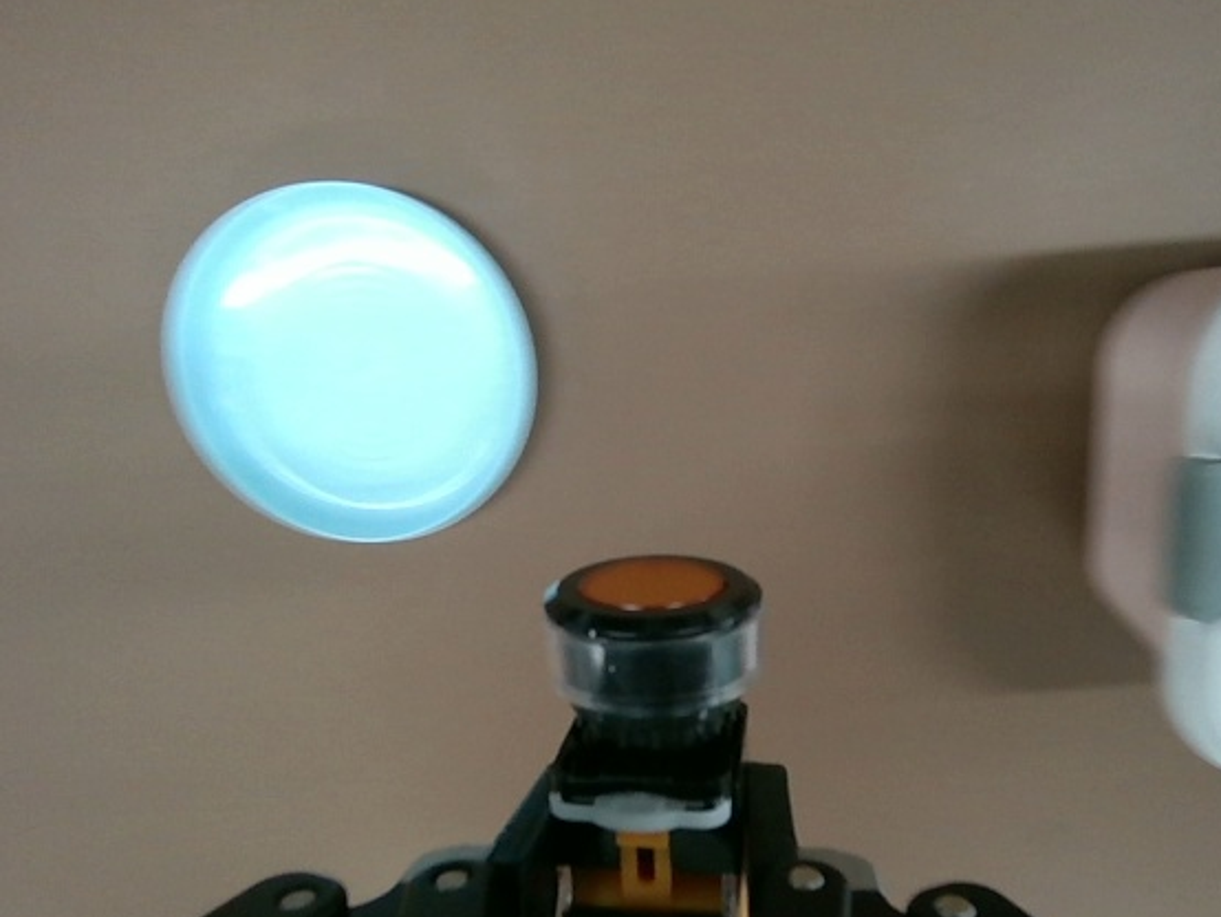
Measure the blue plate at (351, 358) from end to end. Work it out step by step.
Physical size ≈ 19.0 cm
Edges: (164, 362), (536, 362)
Apparent size = 536 − 164 = 372 px
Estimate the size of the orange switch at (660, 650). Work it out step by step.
Physical size ≈ 3.0 cm
Edges: (560, 669), (757, 633)
Apparent size = √((757 − 560)² + (669 − 633)²) = 200 px
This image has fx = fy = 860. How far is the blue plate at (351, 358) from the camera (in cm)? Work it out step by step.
Distance from the camera = focal length × physical size ÷ apparent size = 860 × 19.0 ÷ 372 = 43.9 cm
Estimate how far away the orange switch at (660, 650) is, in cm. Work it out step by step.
Distance from the camera = focal length × physical size ÷ apparent size = 860 × 3.0 ÷ 200 = 12.9 cm
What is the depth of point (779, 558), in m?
0.493
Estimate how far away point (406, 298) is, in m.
0.438
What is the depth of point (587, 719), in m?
0.131
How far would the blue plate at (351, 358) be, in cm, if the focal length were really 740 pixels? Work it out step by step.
Distance from the camera = focal length × physical size ÷ apparent size = 740 × 19.0 ÷ 372 = 37.8 cm
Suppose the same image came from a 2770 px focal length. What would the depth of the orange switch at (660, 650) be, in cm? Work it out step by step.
Distance from the camera = focal length × physical size ÷ apparent size = 2770 × 3.0 ÷ 200 = 41.5 cm
